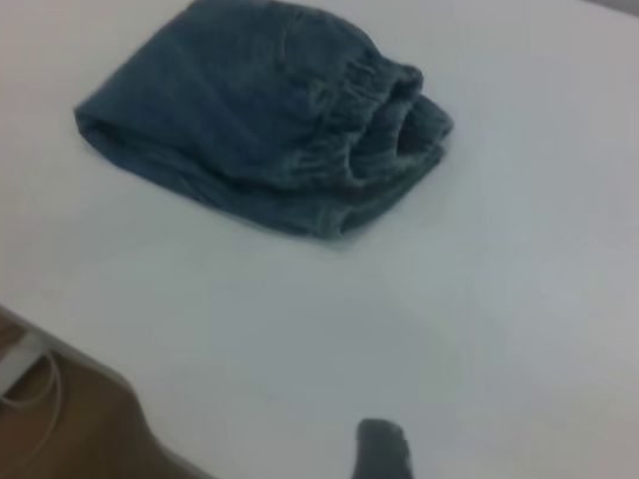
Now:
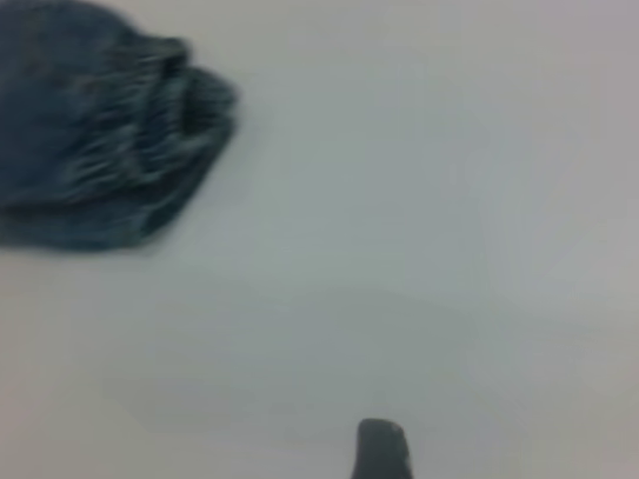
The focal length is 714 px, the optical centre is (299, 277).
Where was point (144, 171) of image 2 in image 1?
[355, 176]
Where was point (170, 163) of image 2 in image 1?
[379, 173]
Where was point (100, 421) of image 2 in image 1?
[263, 383]
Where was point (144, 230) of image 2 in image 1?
[340, 227]
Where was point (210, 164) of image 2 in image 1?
[410, 183]
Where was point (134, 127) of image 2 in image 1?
[357, 136]
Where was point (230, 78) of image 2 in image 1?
[446, 111]
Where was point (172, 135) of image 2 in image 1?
[388, 150]
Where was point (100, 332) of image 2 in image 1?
[280, 306]
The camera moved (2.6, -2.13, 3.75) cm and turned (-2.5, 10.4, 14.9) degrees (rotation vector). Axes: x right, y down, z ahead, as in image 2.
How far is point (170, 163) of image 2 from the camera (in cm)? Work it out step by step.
Match in image 1: (379, 173)
Lens distortion: small
Without the rotation = (379, 173) rotated by (2.5, -10.4, -14.9) degrees = (217, 141)
Shift in x = 217 - 170 = 47 px
Pixels from centre = 217 - 299 = -82 px
Depth = (focal length × move right - pixels from centre × move ahead) / shift = (714 × 2.6 - (-82) × 3.75) / 47 = (1856.4 - (-307.5)) / 47 = 2163.9 / 47 = 46.0 cm
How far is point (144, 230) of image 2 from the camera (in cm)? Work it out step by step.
Match in image 1: (340, 227)
Lens distortion: small
Without the rotation = (340, 227) rotated by (2.5, -10.4, -14.9) degrees = (193, 203)
Shift in x = 193 - 144 = 49 px
Pixels from centre = 193 - 299 = -106 px
Depth = (focal length × move right - pixels from centre × move ahead) / shift = (714 × 2.6 - (-106) × 3.75) / 49 = (1856.4 - (-397.5)) / 49 = 2253.9 / 49 = 46.0 cm
